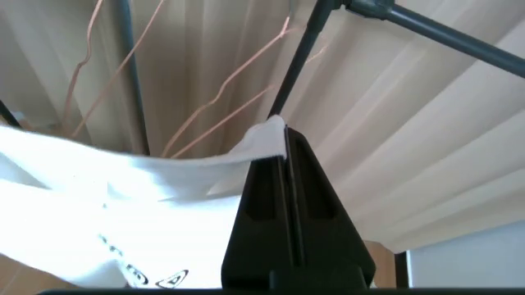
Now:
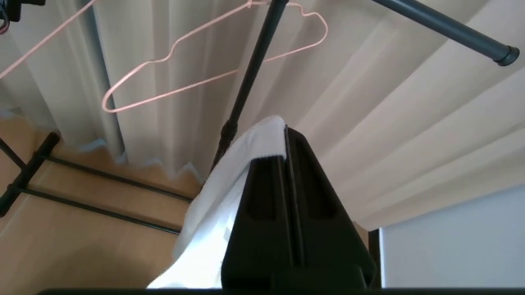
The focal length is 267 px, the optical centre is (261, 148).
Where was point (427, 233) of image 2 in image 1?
[459, 258]
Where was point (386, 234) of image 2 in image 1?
[414, 257]
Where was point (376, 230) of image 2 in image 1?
[402, 253]
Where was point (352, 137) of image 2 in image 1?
[377, 156]
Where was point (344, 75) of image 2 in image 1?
[370, 96]
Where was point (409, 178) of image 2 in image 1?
[438, 199]
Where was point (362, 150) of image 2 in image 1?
[387, 169]
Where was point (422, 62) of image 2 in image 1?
[451, 83]
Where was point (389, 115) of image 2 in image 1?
[416, 135]
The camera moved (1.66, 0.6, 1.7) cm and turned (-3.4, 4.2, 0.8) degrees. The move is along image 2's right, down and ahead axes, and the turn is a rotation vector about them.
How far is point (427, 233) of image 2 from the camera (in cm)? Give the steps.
Match in image 1: (459, 258)
Lens distortion: small
Without the rotation = (459, 258) rotated by (3.4, -4.2, -0.8) degrees = (428, 233)
Parallax in x = 428 - 427 = 1 px, too small to triangulate
Depth ≈ 117.4 cm
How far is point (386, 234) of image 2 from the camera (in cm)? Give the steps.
Match in image 1: (414, 257)
Lens distortion: small
Without the rotation = (414, 257) rotated by (3.4, -4.2, -0.8) degrees = (387, 233)
Parallax in x = 387 - 386 = 1 px, too small to triangulate
Depth ≈ 140.9 cm
